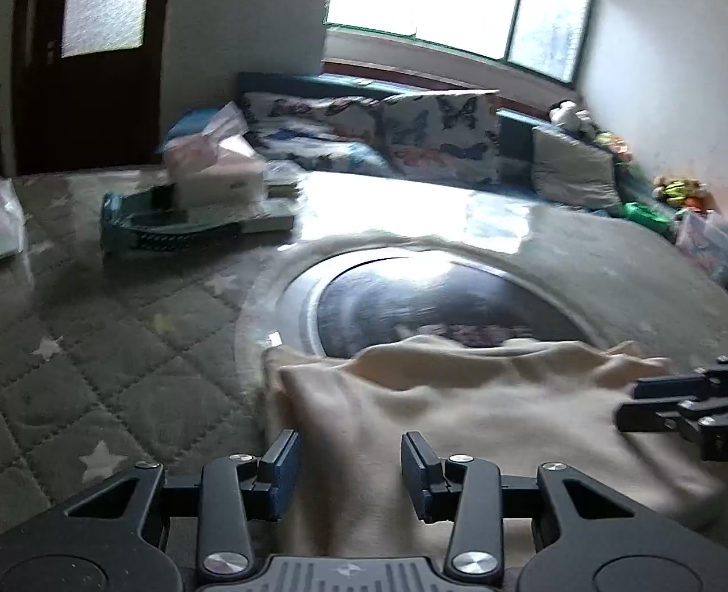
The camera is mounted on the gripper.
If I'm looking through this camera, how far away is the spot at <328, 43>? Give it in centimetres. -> It's roughly 233.7 centimetres from the lens.
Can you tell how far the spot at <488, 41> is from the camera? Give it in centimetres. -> 265.2 centimetres.
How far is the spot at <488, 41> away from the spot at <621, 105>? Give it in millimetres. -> It comes to 1066 millimetres.
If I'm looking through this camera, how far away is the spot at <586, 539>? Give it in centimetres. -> Close to 5.8 centimetres.
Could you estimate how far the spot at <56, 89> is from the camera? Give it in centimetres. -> About 170.2 centimetres from the camera.
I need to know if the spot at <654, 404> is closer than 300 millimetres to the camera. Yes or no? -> Yes.
